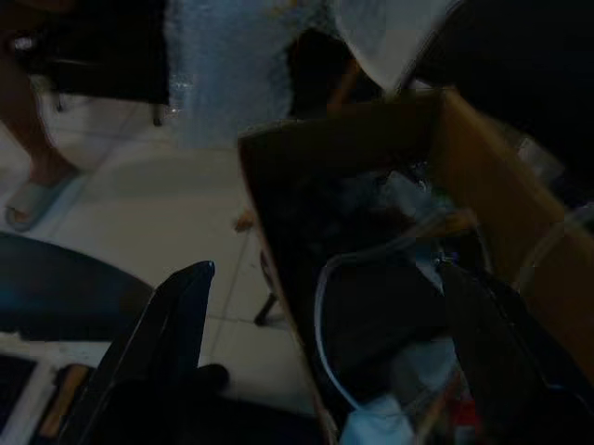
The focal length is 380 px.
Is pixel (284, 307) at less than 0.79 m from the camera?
yes
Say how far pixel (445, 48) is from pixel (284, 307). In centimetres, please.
43.5 cm
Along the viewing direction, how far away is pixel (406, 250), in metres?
0.462 m
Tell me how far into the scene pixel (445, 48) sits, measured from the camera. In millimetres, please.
534 mm
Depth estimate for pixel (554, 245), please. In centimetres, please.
40.6 cm
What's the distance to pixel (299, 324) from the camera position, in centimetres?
39.6 cm
